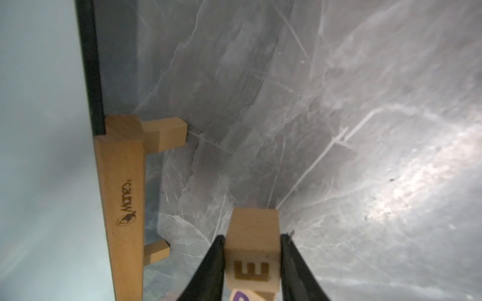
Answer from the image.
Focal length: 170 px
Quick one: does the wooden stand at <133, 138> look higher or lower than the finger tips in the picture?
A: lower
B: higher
B
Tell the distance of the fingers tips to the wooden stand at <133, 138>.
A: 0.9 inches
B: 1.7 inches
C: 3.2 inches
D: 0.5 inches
C
